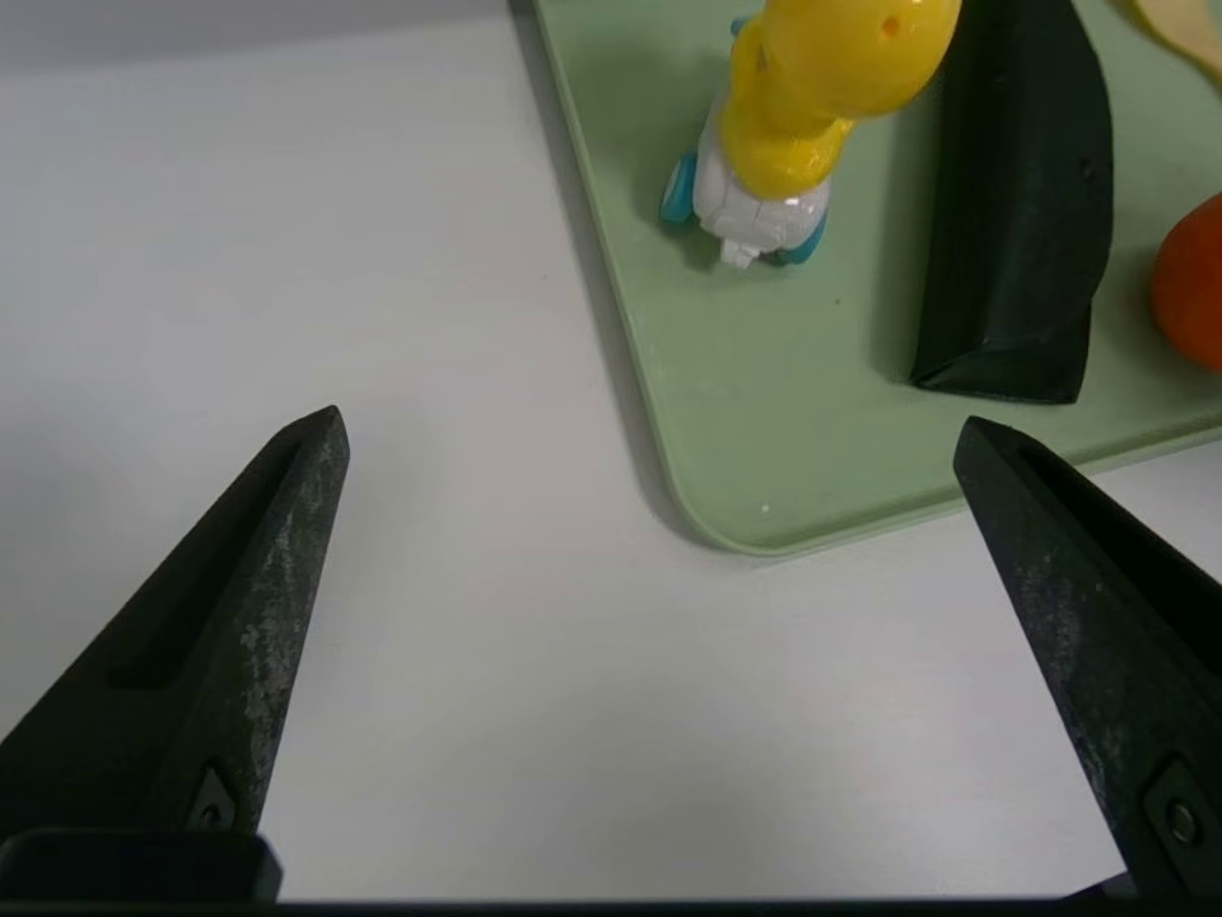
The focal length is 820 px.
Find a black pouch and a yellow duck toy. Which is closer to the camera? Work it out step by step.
Black pouch: pixel (1025, 157), depth: about 29.1 cm
Yellow duck toy: pixel (833, 61), depth: about 21.7 cm
Comparison: 21.7 < 29.1
Answer: yellow duck toy
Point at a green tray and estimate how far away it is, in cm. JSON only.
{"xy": [805, 443], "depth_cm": 29.9}
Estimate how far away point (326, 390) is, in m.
0.273
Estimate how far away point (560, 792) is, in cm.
26.3
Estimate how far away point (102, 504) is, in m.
0.254
